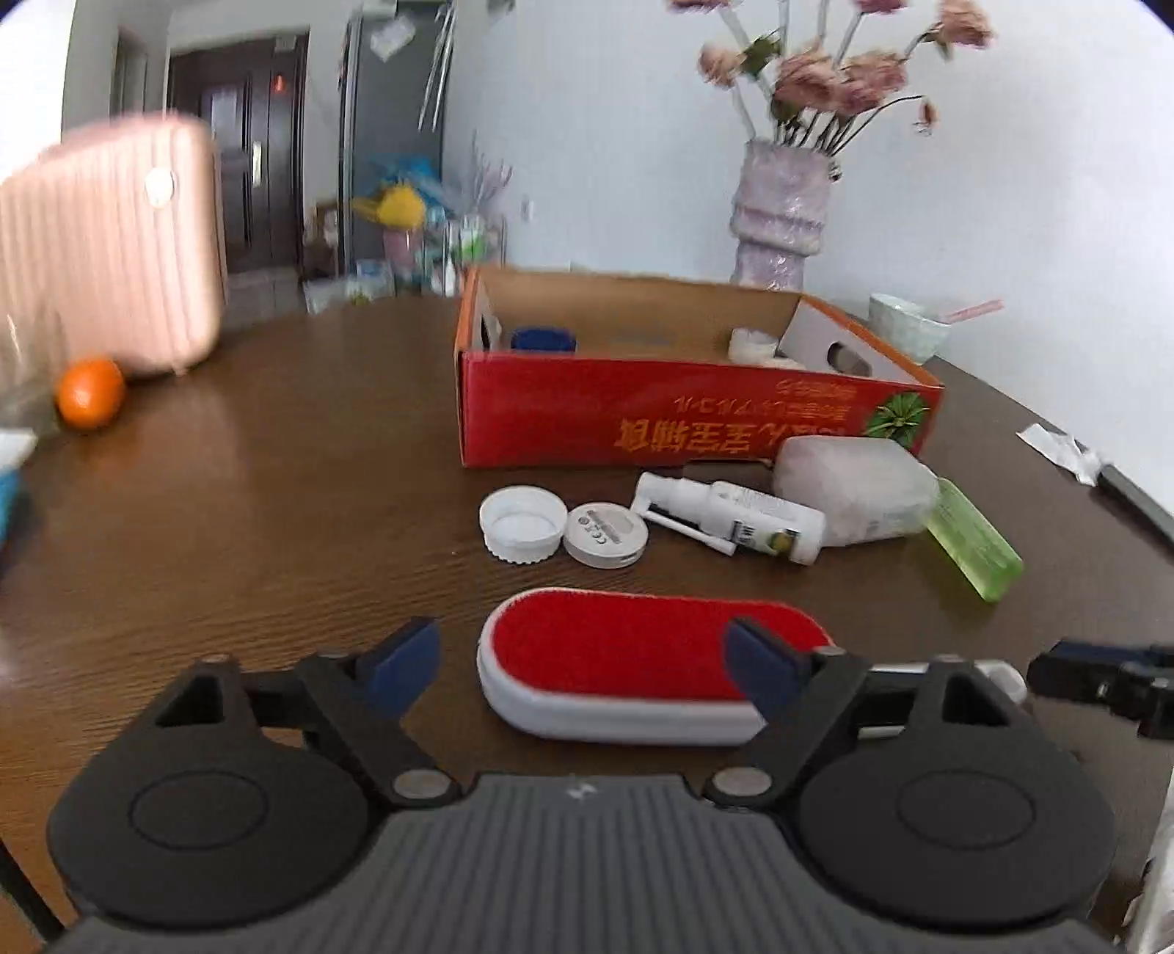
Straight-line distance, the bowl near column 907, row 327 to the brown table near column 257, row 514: 693 millimetres.
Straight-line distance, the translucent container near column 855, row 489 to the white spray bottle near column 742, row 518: 67 millimetres.
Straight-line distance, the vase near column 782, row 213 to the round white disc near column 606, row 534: 587 millimetres.
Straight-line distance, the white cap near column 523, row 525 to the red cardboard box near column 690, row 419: 120 millimetres.
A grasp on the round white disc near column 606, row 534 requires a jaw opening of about 39 millimetres.
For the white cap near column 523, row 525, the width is 40 millimetres.
